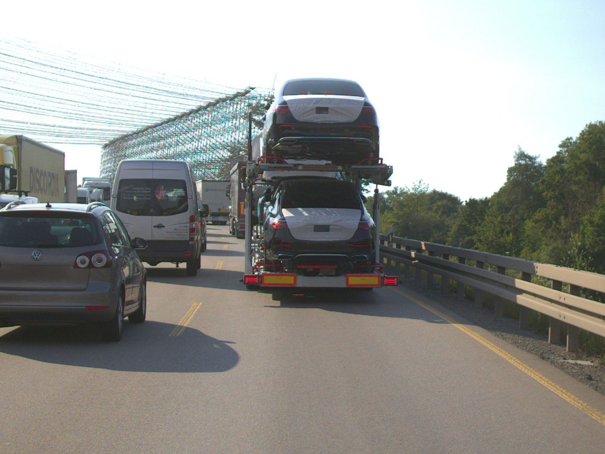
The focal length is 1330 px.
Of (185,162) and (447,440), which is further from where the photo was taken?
(185,162)

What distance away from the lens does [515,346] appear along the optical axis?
1522cm

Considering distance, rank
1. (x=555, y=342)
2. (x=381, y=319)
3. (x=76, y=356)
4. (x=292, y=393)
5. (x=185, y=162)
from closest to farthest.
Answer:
(x=292, y=393), (x=76, y=356), (x=555, y=342), (x=381, y=319), (x=185, y=162)

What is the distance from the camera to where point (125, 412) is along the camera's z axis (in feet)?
33.0

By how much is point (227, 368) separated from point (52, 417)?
3.40m

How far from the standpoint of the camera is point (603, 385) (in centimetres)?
1202

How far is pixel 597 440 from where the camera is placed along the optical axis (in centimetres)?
899

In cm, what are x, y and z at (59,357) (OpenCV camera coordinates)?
(-248, 132, 1360)

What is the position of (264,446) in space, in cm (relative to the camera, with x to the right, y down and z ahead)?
(-25, 142, 867)

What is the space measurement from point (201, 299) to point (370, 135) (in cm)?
413

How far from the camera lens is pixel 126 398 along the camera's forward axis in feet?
35.2

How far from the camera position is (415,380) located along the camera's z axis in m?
12.1

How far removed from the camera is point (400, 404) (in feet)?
34.6

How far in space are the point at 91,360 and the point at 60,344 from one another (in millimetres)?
1571

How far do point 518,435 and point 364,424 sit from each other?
1.13 m

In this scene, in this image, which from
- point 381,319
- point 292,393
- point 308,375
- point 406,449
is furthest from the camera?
point 381,319

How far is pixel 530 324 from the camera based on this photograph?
18289 millimetres

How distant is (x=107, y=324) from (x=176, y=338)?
1.21 m

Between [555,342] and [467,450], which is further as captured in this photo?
[555,342]

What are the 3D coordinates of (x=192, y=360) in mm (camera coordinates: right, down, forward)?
(-1115, 1342, 13509)

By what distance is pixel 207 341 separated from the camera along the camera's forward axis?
15.3 meters

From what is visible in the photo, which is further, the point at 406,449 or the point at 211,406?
the point at 211,406

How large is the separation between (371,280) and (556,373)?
8702 mm
